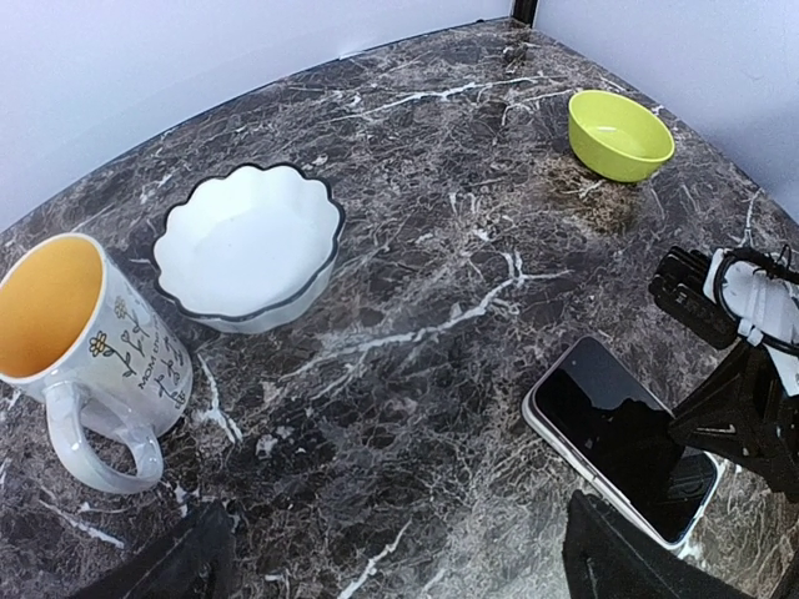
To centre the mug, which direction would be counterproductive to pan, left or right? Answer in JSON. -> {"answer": "right"}
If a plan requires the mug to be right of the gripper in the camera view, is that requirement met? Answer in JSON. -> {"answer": "no"}
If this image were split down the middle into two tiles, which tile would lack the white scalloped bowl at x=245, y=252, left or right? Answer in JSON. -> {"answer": "right"}
